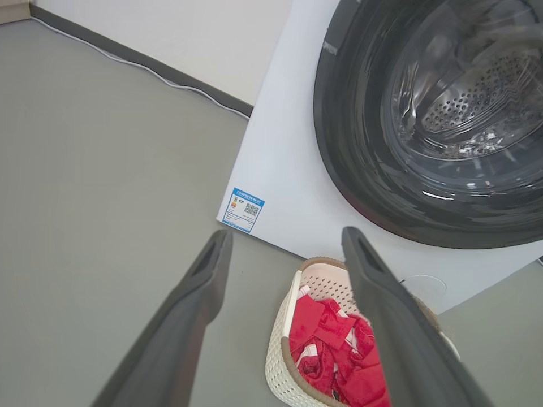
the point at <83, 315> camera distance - 41.5 centimeters.
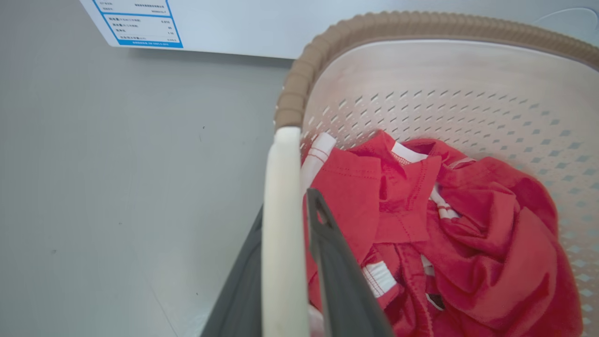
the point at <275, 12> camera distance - 19.0 centimeters.
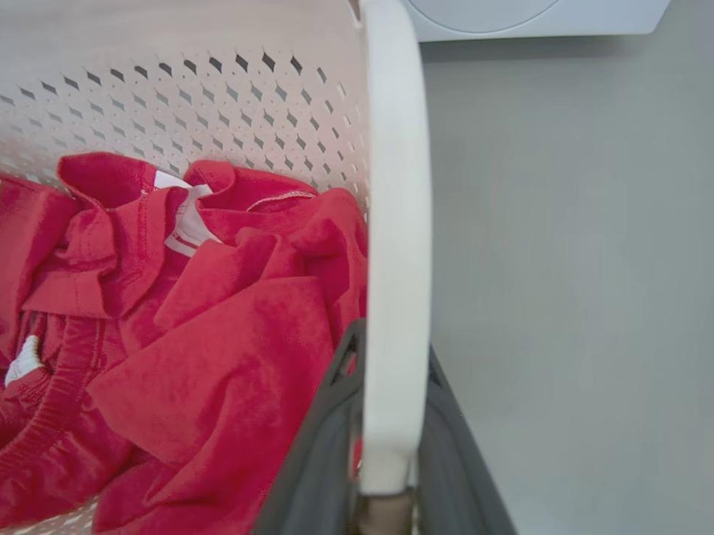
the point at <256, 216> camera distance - 19.1 centimeters.
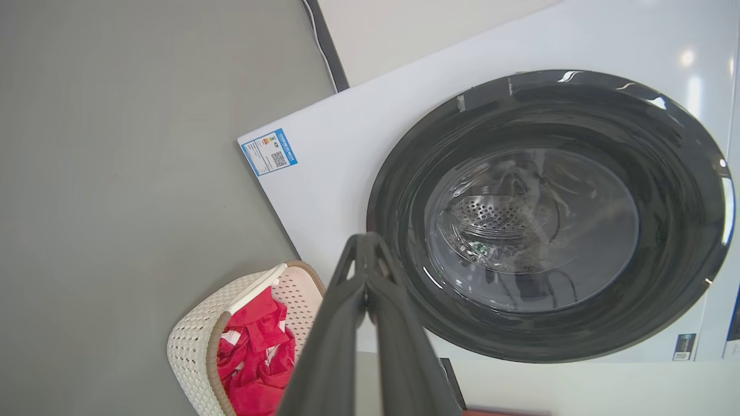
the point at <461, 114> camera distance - 37.9 centimeters.
